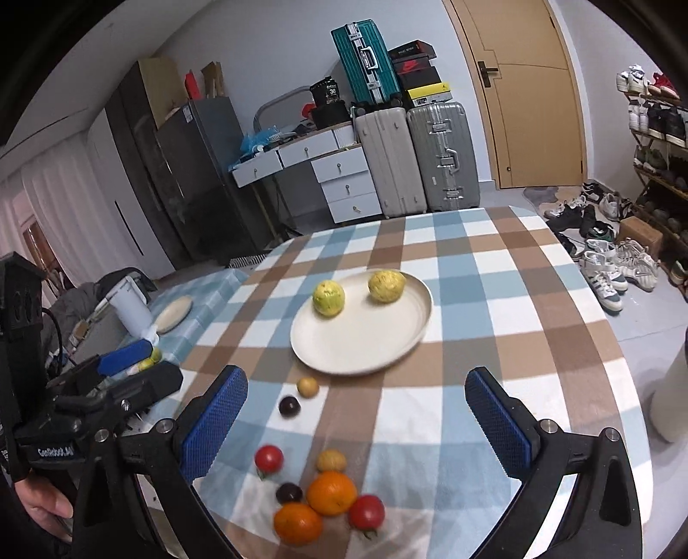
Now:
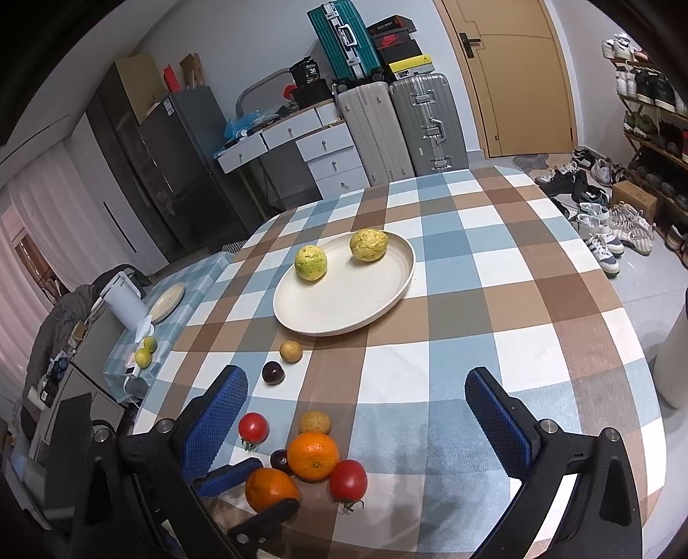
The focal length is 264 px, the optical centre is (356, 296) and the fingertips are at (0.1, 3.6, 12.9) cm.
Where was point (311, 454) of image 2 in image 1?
[334, 495]
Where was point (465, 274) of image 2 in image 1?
[479, 321]
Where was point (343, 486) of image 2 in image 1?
[362, 517]
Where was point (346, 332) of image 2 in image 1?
[364, 373]
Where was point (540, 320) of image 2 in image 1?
[546, 370]
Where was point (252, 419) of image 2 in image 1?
[268, 451]
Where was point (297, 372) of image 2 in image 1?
[313, 408]
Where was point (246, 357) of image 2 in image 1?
[260, 386]
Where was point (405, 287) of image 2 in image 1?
[422, 332]
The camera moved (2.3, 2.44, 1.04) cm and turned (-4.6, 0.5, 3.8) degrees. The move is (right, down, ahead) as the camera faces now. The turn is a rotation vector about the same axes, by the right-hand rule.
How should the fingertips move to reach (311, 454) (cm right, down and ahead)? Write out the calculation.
Same point in image 1: (334, 495)
Lens distortion: too large to triangulate
Estimated depth ≈ 18.3 cm
Right of the camera ≈ -3.6 cm
Down from the camera ≈ 12.7 cm
Offset = (right, down, depth) − fingertips = (-3.6, 12.7, 18.3) − (0.1, 3.6, 12.9) = (-3.7, 9.1, 5.4) cm
Between the fingers? no
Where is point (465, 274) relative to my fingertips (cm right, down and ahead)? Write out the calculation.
Same point in image 1: (479, 321)
Lens distortion: too large to triangulate
Estimated depth ≈ 31.0 cm
Right of the camera ≈ 13.7 cm
Down from the camera ≈ -2.7 cm
Offset = (right, down, depth) − fingertips = (13.7, -2.7, 31.0) − (0.1, 3.6, 12.9) = (13.6, -6.3, 18.1) cm
Between the fingers? no
